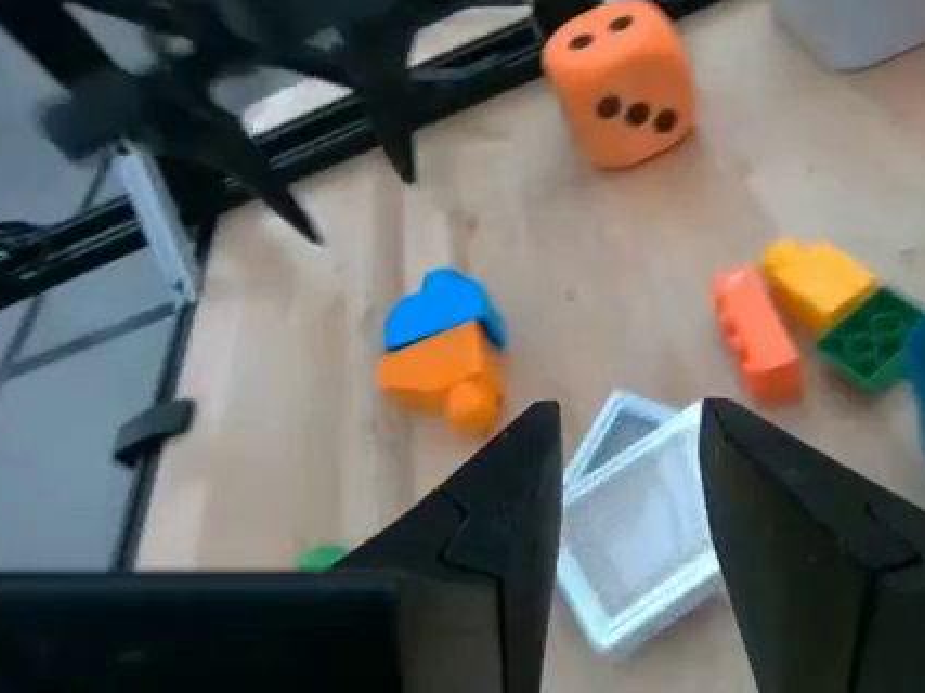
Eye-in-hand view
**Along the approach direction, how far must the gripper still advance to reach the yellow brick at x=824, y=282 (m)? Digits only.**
0.219

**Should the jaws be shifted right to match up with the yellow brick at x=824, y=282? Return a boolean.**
True

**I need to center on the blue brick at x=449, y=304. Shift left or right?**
left

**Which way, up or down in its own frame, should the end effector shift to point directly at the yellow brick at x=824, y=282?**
down

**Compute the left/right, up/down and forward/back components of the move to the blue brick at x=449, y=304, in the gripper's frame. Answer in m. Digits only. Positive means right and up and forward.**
(-0.076, -0.087, 0.289)

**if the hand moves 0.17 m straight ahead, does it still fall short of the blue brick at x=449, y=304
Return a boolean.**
True

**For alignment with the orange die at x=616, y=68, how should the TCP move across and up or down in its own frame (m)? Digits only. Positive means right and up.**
(0.023, 0.043)

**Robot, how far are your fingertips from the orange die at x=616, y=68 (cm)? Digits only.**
35.7

